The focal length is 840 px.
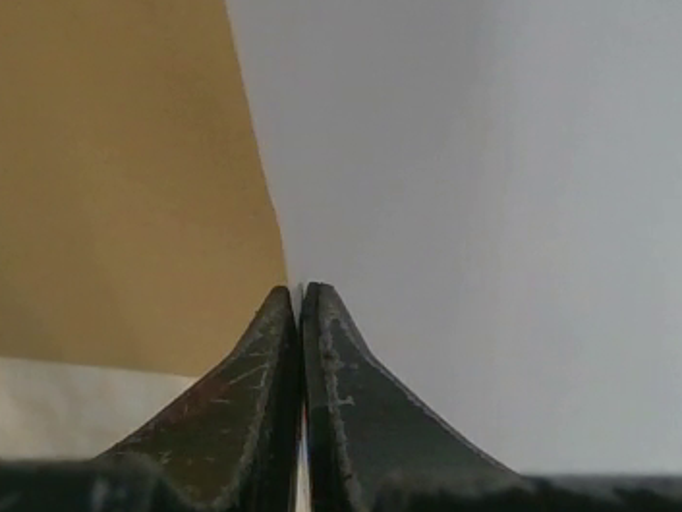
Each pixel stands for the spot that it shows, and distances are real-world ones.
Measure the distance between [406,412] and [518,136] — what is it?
22.7 cm

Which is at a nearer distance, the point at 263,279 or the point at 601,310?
the point at 601,310

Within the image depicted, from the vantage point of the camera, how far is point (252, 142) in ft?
1.12

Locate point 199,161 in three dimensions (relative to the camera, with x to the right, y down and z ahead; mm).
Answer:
(-61, -41, 356)

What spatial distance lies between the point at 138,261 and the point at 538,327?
18.9 cm

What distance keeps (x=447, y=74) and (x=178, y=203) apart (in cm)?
13.8

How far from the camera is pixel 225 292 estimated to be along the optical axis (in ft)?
1.27

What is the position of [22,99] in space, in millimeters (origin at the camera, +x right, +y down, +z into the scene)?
(-150, -73, 384)

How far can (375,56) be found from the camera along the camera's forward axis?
1.027 feet

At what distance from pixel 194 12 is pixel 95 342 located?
199 mm

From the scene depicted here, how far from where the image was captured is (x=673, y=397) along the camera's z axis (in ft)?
1.05

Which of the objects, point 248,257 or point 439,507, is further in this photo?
point 248,257

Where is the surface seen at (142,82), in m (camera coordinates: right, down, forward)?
(-0.085, -0.074, 0.350)

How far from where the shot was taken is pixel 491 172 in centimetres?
31.4

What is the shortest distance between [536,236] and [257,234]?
0.389 ft

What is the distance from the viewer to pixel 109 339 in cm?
43.6

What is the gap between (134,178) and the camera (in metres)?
0.38

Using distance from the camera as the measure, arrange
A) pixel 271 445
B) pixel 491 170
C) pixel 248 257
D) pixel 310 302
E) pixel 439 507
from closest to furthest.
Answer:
1. pixel 439 507
2. pixel 271 445
3. pixel 310 302
4. pixel 491 170
5. pixel 248 257

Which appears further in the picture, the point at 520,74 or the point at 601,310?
the point at 601,310

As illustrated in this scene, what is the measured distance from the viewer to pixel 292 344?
115 mm

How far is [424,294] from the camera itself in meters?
0.35

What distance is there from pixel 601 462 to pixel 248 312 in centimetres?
16.3

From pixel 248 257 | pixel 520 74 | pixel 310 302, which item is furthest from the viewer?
pixel 248 257
